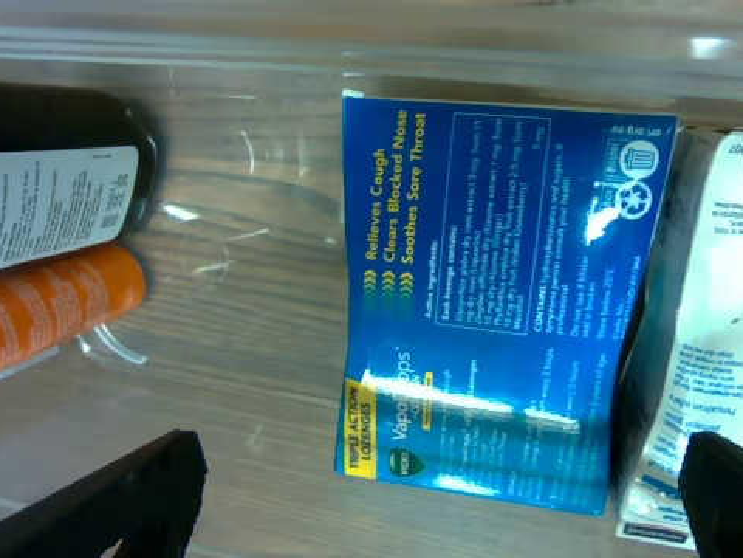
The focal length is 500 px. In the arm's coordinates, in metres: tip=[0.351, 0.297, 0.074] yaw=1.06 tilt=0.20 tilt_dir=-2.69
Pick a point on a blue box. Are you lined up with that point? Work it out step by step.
Blue box: at (503, 196)
Going straight down, the gripper lands at: (460, 359)
Gap right in the image: about 0.009 m
Gap up in the image: about 0.044 m
Image right, in the arm's axes = (cos(yaw), sin(yaw)) = (cos(1.06), sin(1.06)) = (0.489, 0.872)
Image up, in the arm's axes = (-sin(yaw), cos(yaw)) = (-0.872, 0.489)
Move = gap right * image right + gap up * image up = 0.009 * (0.489, 0.872) + 0.044 * (-0.872, 0.489) = (-0.034, 0.029) m
Goal = tip + move = (0.351, 0.297) + (-0.034, 0.029) = (0.317, 0.326) m
Length of the move = sqrt((-0.034)^2 + 0.029^2) = 0.045 m
Lined up (within 0.02 m)? 0.045 >= 0.02, so no
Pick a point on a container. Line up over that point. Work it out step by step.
Container: at (239, 70)
Going straight down, the gripper lands at: (460, 359)
Gap right in the image: about -0.079 m
Gap up in the image: about 0.076 m
Image right, in the arm's axes = (cos(yaw), sin(yaw)) = (cos(1.06), sin(1.06)) = (0.489, 0.872)
Image up, in the arm's axes = (-sin(yaw), cos(yaw)) = (-0.872, 0.489)
Move = gap right * image right + gap up * image up = -0.079 * (0.489, 0.872) + 0.076 * (-0.872, 0.489) = (-0.105, -0.032) m
Goal = tip + move = (0.351, 0.297) + (-0.105, -0.032) = (0.246, 0.265) m
Length of the move = sqrt((-0.105)^2 + (-0.032)^2) = 0.110 m
Lined up already (within 0.02 m)? 0.110 >= 0.02, so no
